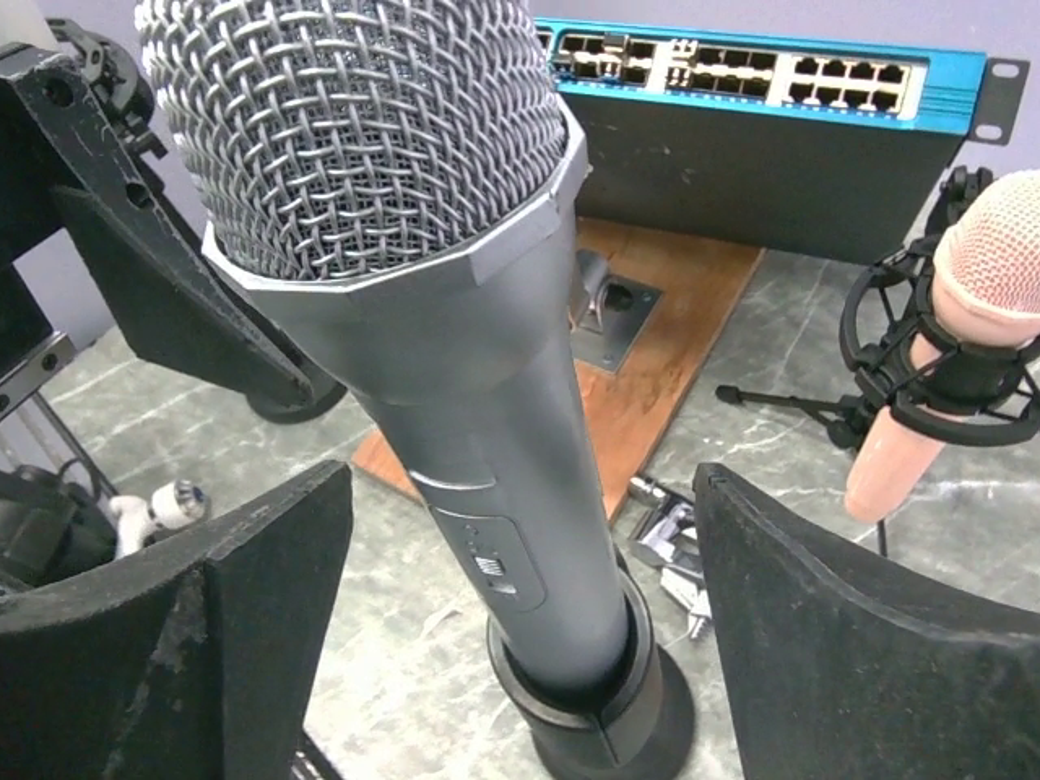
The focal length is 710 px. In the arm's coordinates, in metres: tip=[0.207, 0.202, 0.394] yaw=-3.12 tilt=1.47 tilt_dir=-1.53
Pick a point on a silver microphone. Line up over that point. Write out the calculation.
Silver microphone: pixel (382, 142)
Going straight down, the gripper lands at: (639, 737)
Gap right in the image ≈ 0.006 m, after correcting for the viewing angle (in raw pixels, the point is left of the landing spot)
Gap up in the image ≈ -0.010 m, after correcting for the viewing angle (in raw pixels, the point is above the landing spot)
Image right, in the arm's axes = (cos(yaw), sin(yaw)) = (cos(-3.12), sin(-3.12)) = (-1.000, -0.022)
Image up, in the arm's axes = (-sin(yaw), cos(yaw)) = (0.022, -1.000)
Move = gap right × image right + gap up × image up = 0.006 × (-1.000, -0.022) + (-0.010) × (0.022, -1.000) = (-0.006, 0.010) m
New position = tip + move = (0.207, 0.202) + (-0.006, 0.010) = (0.201, 0.212) m
Length of the move = √((-0.006)² + 0.010²) = 0.012 m
Lined up to begin with (within 0.02 m)? 0.012 < 0.02, so yes
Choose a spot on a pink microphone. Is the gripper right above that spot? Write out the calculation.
Pink microphone: pixel (1018, 252)
Going straight down, the gripper lands at: (639, 737)
Gap right in the image ≈ 0.151 m
Gap up in the image ≈ 0.097 m
Image right, in the arm's axes = (cos(yaw), sin(yaw)) = (cos(-3.12), sin(-3.12)) = (-1.000, -0.022)
Image up, in the arm's axes = (-sin(yaw), cos(yaw)) = (0.022, -1.000)
Move = gap right × image right + gap up × image up = 0.151 × (-1.000, -0.022) + 0.097 × (0.022, -1.000) = (-0.149, -0.100) m
New position = tip + move = (0.207, 0.202) + (-0.149, -0.100) = (0.058, 0.102) m
Length of the move = √((-0.149)² + (-0.100)²) = 0.179 m
Lined up (within 0.02 m)? 0.179 ≥ 0.02, so no
